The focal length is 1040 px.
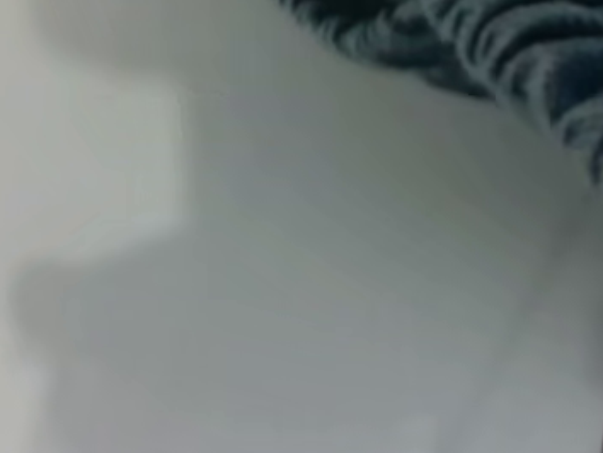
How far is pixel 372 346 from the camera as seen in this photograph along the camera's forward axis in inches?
10.50

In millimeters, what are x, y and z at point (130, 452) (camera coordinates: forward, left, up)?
(264, 42, -56)

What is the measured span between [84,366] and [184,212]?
4.5 cm

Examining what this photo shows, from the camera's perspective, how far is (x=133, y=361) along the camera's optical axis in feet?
0.859

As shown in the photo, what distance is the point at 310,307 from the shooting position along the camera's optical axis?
264 millimetres

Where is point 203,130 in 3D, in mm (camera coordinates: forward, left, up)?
(256, 24, 24)

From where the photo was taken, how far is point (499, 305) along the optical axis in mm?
269

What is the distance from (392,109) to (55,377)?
106 millimetres

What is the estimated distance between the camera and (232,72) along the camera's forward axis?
25.5 cm

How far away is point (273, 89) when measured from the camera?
25.7 centimetres

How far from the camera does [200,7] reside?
253mm

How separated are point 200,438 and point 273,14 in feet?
0.353

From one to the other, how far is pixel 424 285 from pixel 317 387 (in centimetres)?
3.8

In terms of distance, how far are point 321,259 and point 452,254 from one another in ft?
0.111

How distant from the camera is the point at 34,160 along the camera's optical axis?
0.254 meters

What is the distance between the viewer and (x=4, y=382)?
0.852ft

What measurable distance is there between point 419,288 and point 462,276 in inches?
0.45

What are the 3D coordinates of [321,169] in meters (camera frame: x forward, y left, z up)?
(0.260, -0.005, 0.014)
